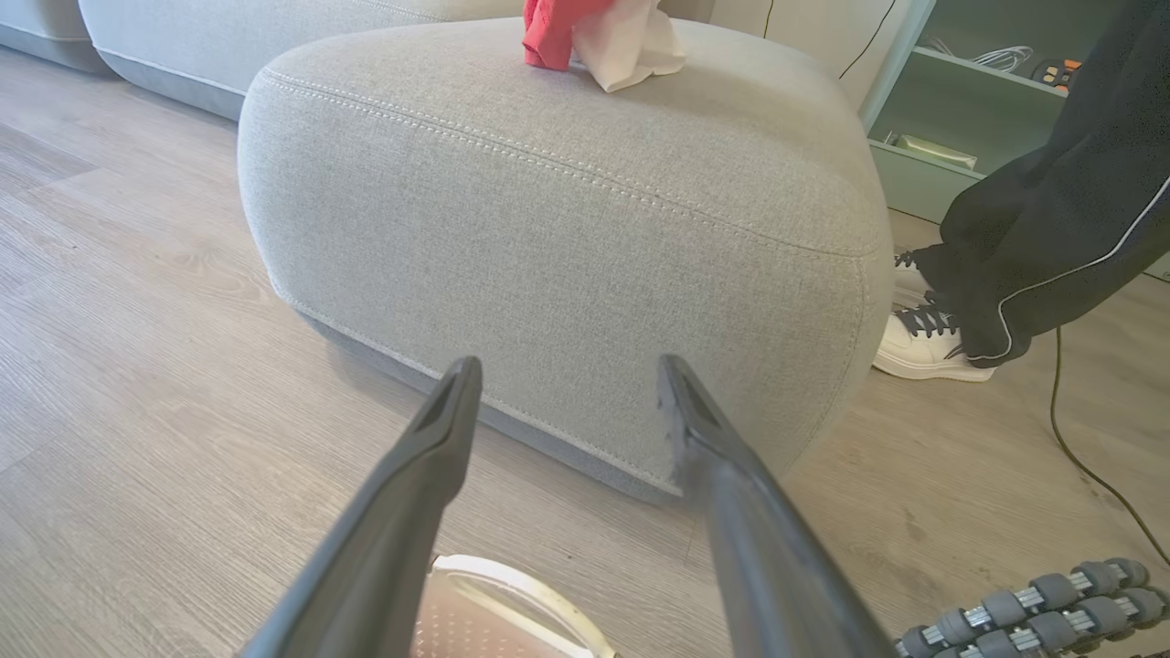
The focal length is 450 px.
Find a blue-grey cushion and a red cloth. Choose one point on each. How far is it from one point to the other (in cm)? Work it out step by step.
Blue-grey cushion: at (526, 220), depth ≈ 30.2 cm
Red cloth: at (542, 48), depth ≈ 33.1 cm
Offset across the image ≈ 13.5 cm
Depth offset = 33.1 - 30.2 = 2.9 cm
Straight-line distance = √(offset across the image² + depth offset²) = √(13.5² + 2.9²) = 13.8 cm
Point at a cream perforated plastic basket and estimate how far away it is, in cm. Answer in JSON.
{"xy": [494, 615], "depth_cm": 26.6}
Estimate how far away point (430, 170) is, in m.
0.32
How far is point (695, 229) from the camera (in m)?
0.27
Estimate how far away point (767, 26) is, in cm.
140.1
